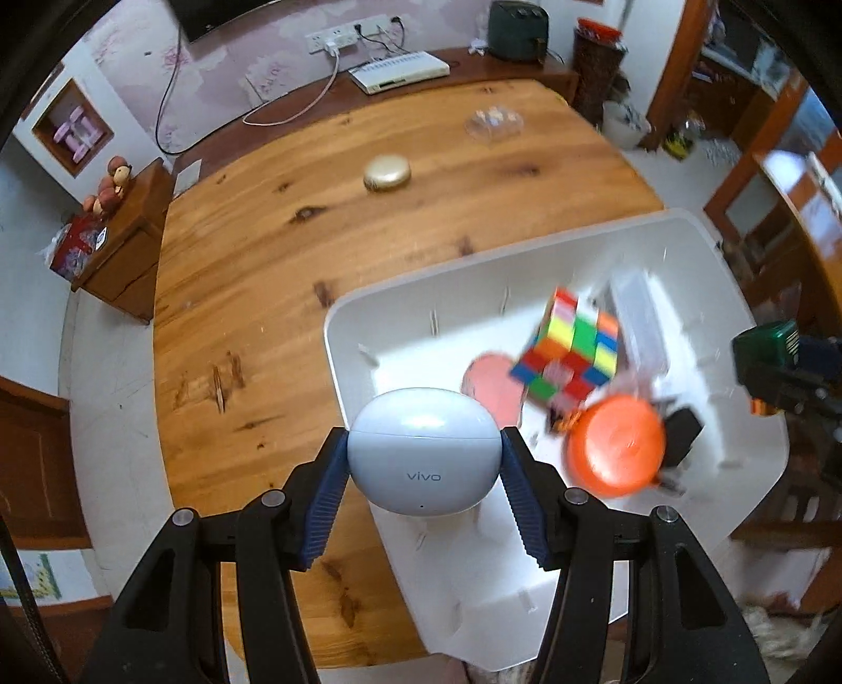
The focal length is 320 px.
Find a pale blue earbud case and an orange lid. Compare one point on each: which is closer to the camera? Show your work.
Pale blue earbud case: at (424, 458), depth ≈ 9.5 cm
Orange lid: at (616, 448), depth ≈ 18.3 cm
Depths: 9.5 < 18.3
Closer: pale blue earbud case
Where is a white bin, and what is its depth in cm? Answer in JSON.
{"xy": [369, 327], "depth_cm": 21.0}
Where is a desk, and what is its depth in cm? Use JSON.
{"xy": [253, 274], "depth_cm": 29.4}
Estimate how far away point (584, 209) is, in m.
0.29
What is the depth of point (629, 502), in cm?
20.2
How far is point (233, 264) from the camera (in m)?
0.30
